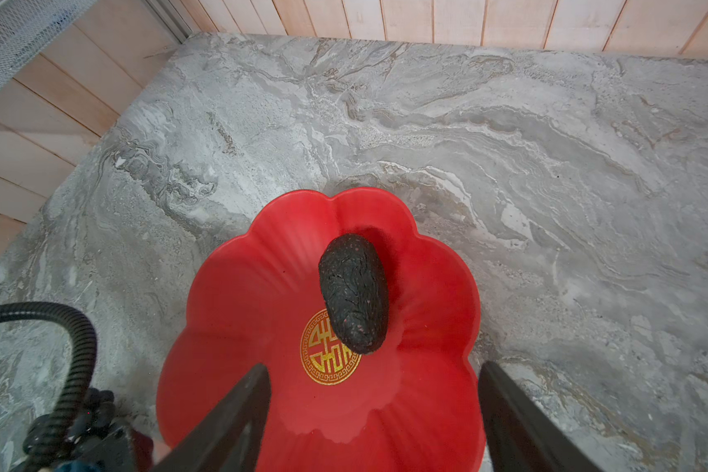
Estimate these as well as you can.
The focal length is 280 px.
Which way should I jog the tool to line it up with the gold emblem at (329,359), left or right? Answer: left
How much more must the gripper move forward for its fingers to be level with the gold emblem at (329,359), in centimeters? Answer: ~10.4 centimeters
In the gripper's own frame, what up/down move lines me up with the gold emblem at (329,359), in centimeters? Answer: 12.5 centimeters down
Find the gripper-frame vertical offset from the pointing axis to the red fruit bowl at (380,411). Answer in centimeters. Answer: 13.5 centimeters down
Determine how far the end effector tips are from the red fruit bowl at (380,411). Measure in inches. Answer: ~6.0 inches
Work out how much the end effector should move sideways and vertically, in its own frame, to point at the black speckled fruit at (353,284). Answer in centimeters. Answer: 1.2 centimeters to the left and 4.8 centimeters down
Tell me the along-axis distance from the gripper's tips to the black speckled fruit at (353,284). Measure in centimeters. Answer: ~10.6 centimeters
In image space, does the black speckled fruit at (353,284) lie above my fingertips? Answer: yes
